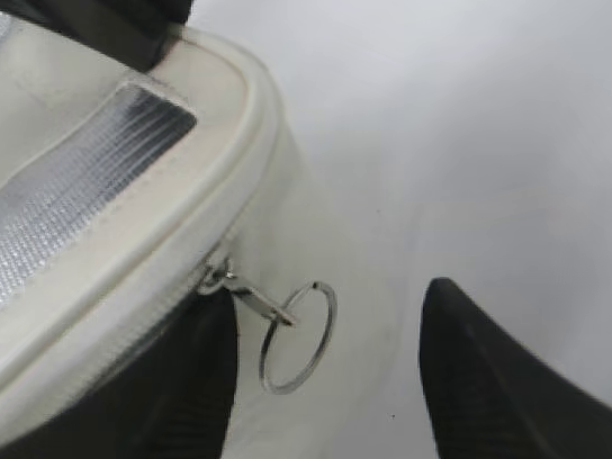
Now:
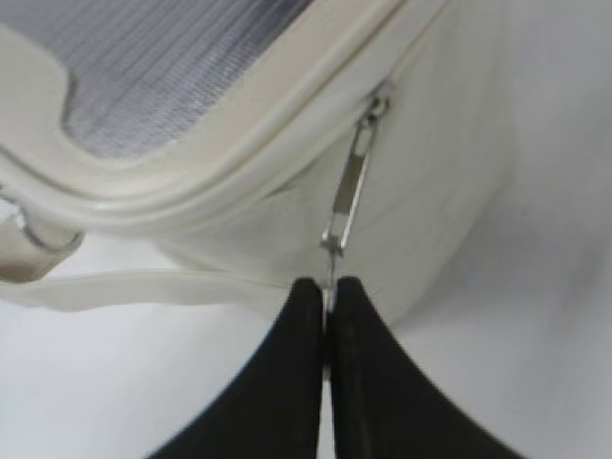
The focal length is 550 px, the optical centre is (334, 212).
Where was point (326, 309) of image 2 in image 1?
on the gripper
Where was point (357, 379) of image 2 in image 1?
on the gripper
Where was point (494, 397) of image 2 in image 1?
out of view
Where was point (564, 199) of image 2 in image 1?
hidden
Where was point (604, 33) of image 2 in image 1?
[492, 230]
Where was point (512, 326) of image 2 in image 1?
out of view
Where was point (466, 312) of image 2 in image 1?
out of view
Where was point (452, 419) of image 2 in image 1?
on the gripper
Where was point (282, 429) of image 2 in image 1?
on the gripper
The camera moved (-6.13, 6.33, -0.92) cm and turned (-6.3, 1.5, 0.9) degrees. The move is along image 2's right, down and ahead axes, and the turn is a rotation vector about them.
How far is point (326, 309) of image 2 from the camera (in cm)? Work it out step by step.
Match in image 1: it moves with the camera, so can't triangulate
Depth by eye ≈ 10.6 cm
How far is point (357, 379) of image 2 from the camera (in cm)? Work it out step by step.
Match in image 1: it moves with the camera, so can't triangulate
Depth by eye ≈ 8.1 cm
